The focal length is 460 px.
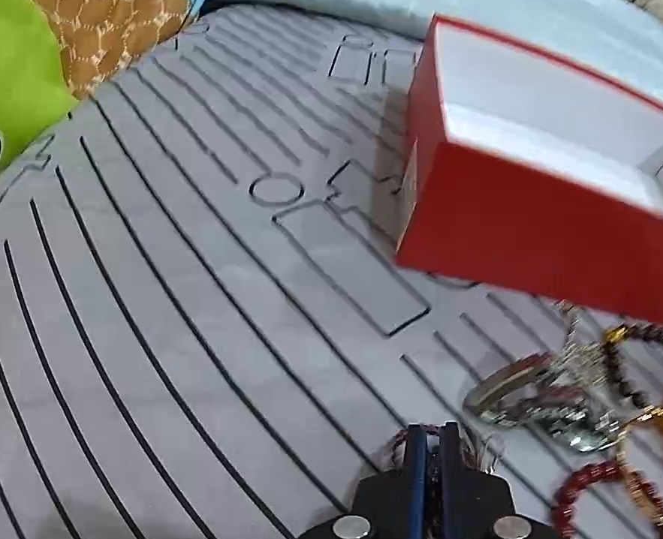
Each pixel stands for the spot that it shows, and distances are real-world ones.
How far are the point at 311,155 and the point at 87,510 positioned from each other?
0.196 meters

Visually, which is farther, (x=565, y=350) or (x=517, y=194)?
(x=565, y=350)

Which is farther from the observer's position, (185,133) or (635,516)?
(185,133)

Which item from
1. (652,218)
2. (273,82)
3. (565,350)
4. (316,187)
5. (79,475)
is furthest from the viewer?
(273,82)

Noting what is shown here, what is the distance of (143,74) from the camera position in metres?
0.282

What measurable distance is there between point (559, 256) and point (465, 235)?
43 millimetres

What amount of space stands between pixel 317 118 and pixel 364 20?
19.5 centimetres

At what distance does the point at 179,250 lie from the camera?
186 millimetres

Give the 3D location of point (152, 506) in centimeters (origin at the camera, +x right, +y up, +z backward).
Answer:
(-5.8, -6.8, -12.0)

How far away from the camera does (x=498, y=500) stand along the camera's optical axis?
0.264 feet

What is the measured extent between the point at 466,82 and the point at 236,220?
202mm

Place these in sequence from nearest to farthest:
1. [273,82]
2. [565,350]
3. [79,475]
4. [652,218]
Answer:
[79,475]
[652,218]
[565,350]
[273,82]

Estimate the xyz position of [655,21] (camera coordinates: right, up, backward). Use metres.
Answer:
(0.780, 0.683, -0.850)

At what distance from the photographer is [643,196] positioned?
290 mm

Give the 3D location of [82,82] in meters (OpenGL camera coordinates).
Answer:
(-0.215, 0.157, -0.325)

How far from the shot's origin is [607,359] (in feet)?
0.580

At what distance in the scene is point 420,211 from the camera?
0.174 m

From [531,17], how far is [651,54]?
1.122 feet

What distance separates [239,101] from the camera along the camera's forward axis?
0.271 metres

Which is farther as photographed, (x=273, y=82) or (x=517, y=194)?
(x=273, y=82)

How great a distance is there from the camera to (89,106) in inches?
9.79

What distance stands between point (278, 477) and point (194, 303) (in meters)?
0.072

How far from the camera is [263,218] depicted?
20.4cm
